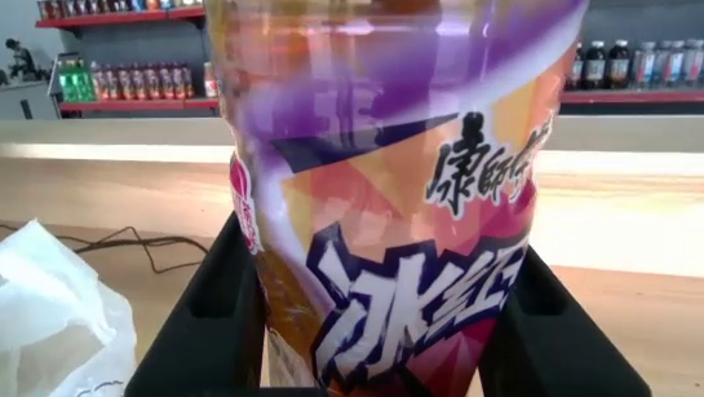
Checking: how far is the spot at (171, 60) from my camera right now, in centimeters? About 198.4 cm
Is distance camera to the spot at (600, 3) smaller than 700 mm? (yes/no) No
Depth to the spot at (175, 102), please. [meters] About 1.855 m
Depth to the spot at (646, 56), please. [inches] About 58.8 in
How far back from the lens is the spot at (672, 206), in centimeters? About 36.7 cm
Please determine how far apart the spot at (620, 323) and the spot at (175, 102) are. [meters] About 1.888 m
